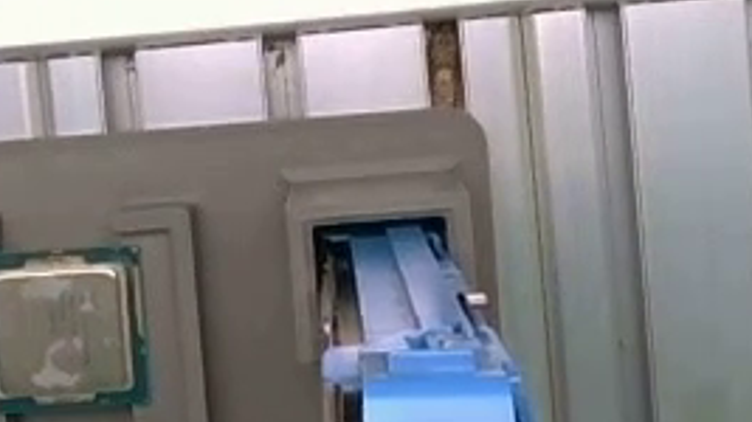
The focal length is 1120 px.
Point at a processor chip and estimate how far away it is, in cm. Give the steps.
Location: (66, 333)
Edges: (58, 255), (70, 406)
Apparent size = sqrt((70 - 58)^2 + (406 - 255)^2) = 151 px
Real size: about 3.6 cm
Distance = focal length * real size / apparent size = 1120 * 3.6 / 151 = 26.7 cm
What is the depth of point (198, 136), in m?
0.268
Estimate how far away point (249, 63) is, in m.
0.275
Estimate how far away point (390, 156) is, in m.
0.266
